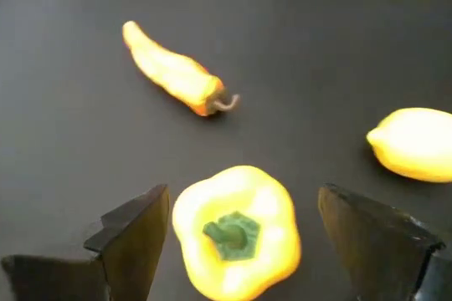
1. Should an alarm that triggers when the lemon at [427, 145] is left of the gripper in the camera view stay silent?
yes
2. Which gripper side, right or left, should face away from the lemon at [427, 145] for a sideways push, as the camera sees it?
left
